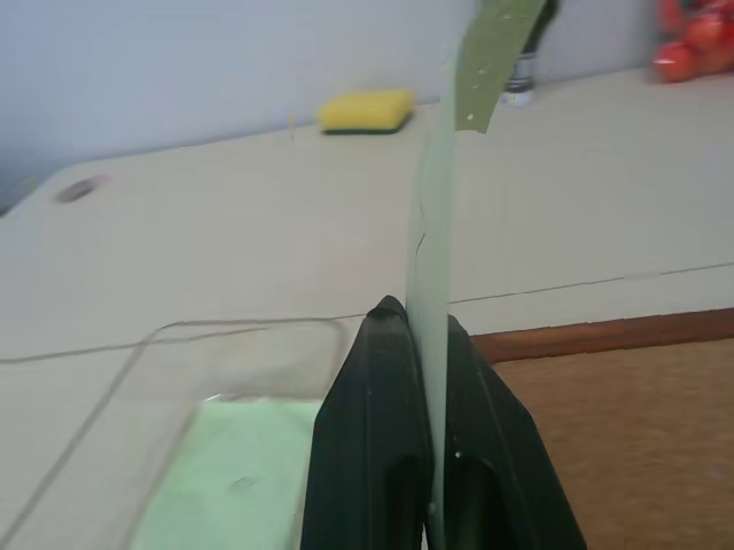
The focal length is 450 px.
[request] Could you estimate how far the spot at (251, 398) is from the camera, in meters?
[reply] 0.244 m
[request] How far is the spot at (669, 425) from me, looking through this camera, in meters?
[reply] 0.184 m
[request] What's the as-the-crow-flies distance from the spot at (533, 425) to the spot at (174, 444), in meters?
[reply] 0.213 m
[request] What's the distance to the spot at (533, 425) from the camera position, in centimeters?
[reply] 6.5 cm
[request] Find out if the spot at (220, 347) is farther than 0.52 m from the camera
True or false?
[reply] false
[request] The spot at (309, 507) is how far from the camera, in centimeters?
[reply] 5.7 cm
